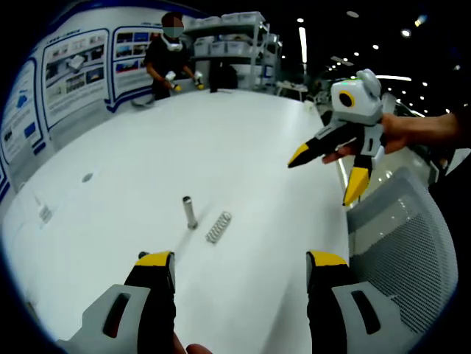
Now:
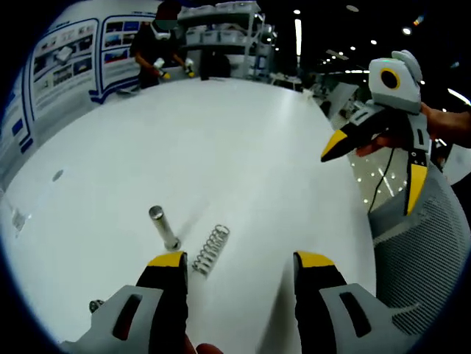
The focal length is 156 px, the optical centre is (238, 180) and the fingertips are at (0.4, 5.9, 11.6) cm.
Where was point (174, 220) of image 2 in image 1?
[193, 210]
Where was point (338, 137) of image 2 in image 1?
[301, 149]
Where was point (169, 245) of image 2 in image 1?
[190, 225]
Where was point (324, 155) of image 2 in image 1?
[290, 163]
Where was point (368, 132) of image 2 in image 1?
[330, 144]
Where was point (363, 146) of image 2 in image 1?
[328, 155]
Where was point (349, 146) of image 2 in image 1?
[312, 155]
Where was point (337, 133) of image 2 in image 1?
[302, 146]
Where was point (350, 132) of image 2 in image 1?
[312, 145]
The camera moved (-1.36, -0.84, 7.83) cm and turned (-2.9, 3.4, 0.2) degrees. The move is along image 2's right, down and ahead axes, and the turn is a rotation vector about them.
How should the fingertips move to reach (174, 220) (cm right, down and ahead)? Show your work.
Same point in image 1: (193, 210)
Lens distortion: too large to triangulate
Estimated depth ≈ 15.9 cm
Right of the camera ≈ -7.1 cm
Down from the camera ≈ 4.4 cm
From the fingertips = (right, down, depth) - fingertips = (-7.1, 4.4, 15.9) - (0.4, 5.9, 11.6) = (-7.5, -1.5, 4.3) cm
Would the fingertips close on that exact spot? no
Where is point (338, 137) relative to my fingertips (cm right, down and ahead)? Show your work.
Same point in image 1: (301, 149)
Lens distortion: too large to triangulate
Estimated depth ≈ 15.8 cm
Right of the camera ≈ 12.3 cm
Down from the camera ≈ -5.3 cm
From the fingertips = (right, down, depth) - fingertips = (12.3, -5.3, 15.8) - (0.4, 5.9, 11.6) = (11.9, -11.2, 4.2) cm
Would the fingertips close on that exact spot? no
